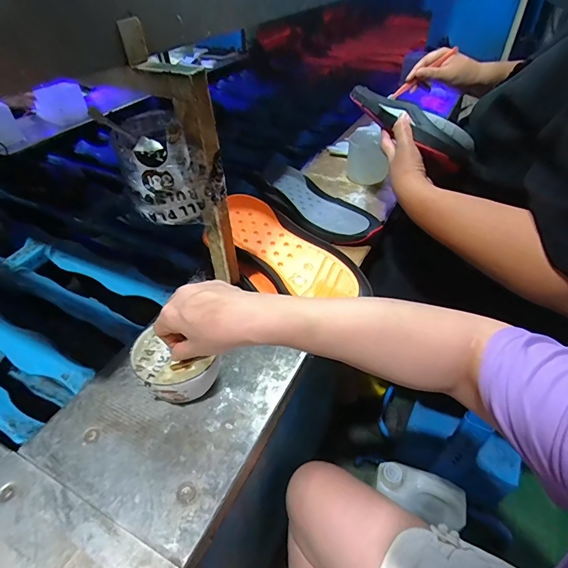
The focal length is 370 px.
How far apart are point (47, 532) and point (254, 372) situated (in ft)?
0.863

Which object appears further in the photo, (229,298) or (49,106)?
(49,106)

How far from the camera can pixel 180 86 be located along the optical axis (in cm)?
36.4

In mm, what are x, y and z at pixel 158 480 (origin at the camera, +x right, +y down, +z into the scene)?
(-133, 209, 397)

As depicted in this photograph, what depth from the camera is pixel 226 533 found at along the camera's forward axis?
30.03 inches

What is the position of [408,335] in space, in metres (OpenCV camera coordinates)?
(0.107, 0.044, 0.319)

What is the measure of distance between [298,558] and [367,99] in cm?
74.2

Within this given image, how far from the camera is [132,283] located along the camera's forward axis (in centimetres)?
71.3

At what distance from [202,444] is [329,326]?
21.9 cm

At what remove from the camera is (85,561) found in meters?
0.346

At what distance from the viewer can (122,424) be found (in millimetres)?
444

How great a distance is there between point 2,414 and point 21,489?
172 mm

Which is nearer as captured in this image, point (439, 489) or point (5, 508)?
point (5, 508)

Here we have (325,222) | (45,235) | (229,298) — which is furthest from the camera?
(45,235)

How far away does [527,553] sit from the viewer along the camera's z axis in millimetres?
801

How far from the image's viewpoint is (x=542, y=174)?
0.413m

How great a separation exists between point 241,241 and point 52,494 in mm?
397

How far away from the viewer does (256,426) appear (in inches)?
17.28

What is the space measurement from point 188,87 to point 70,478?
0.422 m

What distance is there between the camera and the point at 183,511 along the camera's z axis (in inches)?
14.75

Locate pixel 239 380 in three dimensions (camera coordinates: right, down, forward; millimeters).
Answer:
(-57, 125, 485)

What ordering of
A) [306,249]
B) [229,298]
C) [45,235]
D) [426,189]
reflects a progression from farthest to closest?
[45,235], [306,249], [426,189], [229,298]

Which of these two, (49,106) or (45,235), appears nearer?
(45,235)
